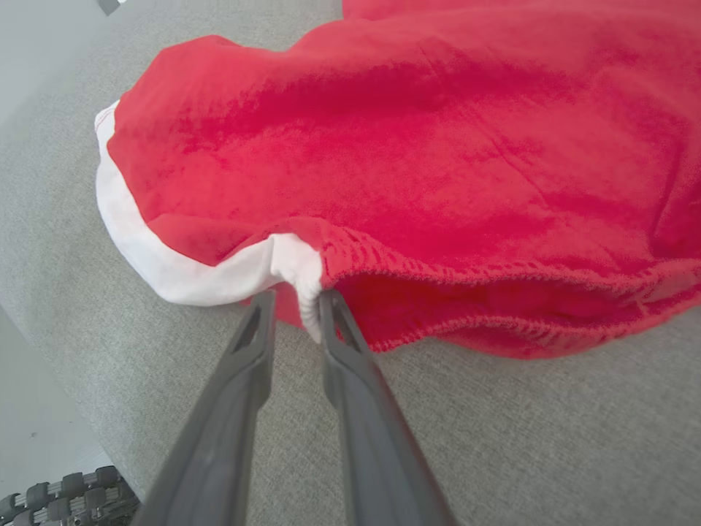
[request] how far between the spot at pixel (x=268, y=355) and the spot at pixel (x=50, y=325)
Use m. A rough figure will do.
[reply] 0.22 m
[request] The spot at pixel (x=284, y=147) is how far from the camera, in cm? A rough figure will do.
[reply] 19 cm
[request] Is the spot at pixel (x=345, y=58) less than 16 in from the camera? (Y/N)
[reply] Y
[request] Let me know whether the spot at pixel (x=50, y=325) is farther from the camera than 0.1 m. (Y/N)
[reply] Y
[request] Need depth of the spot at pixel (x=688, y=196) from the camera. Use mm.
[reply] 131 mm
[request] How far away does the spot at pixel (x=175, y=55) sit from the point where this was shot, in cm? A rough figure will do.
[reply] 20 cm
